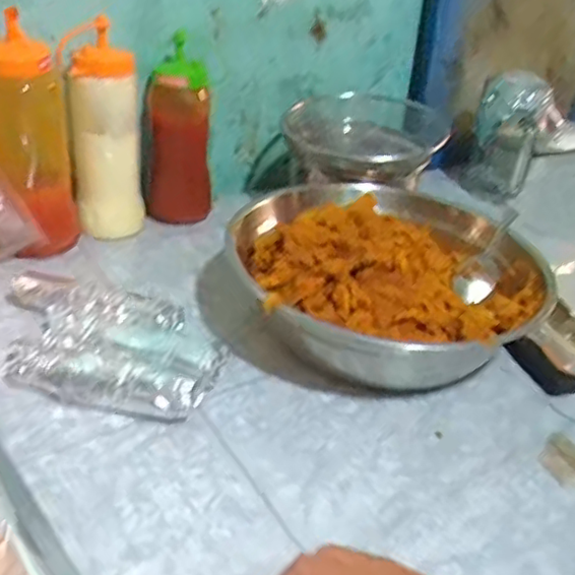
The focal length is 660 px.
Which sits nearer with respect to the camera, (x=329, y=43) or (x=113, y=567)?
(x=113, y=567)

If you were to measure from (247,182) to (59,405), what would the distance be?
46.0 cm

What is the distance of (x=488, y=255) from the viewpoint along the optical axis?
2.154 feet

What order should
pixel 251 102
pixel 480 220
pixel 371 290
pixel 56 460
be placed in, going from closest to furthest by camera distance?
pixel 56 460
pixel 371 290
pixel 480 220
pixel 251 102

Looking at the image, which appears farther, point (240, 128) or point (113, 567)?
point (240, 128)

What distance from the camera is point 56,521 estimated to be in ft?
1.38

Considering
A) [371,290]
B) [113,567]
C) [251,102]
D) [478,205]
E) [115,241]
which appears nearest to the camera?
[113,567]

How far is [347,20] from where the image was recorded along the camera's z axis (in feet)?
2.86

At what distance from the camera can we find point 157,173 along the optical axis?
2.541 ft

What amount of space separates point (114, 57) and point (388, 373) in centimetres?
41.0

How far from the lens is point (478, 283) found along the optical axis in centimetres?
61.6

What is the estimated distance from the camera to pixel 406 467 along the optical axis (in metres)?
0.49

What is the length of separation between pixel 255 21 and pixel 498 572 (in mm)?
637

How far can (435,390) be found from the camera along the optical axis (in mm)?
564

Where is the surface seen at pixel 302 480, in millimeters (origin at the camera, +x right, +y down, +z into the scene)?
(10, 137, 473)

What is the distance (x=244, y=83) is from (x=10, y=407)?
0.49m

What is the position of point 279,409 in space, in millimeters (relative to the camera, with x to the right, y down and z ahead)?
(-6, 98, 534)

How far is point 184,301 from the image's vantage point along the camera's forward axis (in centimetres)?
64.5

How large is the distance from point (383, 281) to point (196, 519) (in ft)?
0.78

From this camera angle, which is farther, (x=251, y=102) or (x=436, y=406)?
(x=251, y=102)

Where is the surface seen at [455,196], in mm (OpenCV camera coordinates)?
(258, -139, 1017)

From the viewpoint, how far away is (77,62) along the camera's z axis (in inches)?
25.91

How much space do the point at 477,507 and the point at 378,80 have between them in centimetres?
64.3
